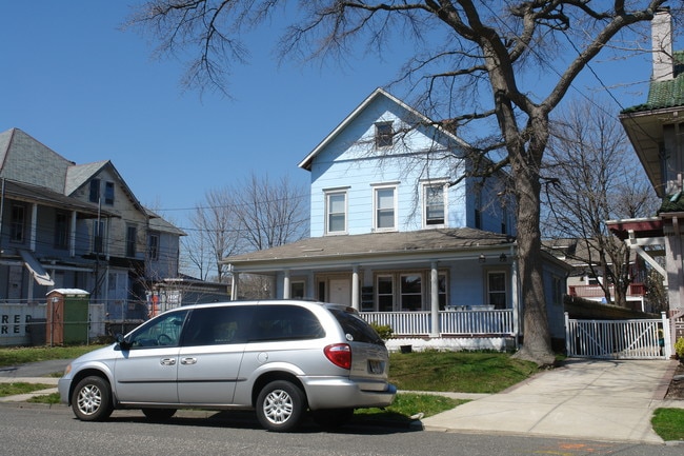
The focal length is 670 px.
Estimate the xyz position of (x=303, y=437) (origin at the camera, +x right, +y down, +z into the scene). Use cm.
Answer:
(-49, 267, 860)

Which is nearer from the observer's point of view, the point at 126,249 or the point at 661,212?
the point at 661,212

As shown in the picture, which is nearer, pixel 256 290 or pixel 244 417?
pixel 244 417

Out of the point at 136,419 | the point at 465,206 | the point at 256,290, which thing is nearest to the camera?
the point at 136,419

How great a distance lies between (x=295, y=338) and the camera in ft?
29.9

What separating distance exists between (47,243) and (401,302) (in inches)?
857

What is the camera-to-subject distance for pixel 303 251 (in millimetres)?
24156

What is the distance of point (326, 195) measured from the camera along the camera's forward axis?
2641 cm

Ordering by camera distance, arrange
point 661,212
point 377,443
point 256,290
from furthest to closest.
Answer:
1. point 256,290
2. point 661,212
3. point 377,443

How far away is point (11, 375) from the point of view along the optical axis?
17234 mm

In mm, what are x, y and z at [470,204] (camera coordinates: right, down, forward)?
(4690, -842, 24516)

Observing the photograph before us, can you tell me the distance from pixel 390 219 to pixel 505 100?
8.17 m

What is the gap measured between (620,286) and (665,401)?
21.4 metres

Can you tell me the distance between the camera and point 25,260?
33.5 m

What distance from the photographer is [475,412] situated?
35.3 ft

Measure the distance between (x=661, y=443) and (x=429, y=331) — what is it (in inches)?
569

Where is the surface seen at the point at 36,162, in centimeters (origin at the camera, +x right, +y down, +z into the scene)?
(-1806, -385, 3981)

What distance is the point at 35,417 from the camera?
10656 mm

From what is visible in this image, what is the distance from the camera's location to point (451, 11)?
17891 mm

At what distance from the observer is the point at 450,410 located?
11.0 m

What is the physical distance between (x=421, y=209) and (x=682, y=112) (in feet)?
33.9

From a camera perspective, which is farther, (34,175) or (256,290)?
(256,290)

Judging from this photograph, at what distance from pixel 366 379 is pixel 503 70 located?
1170cm
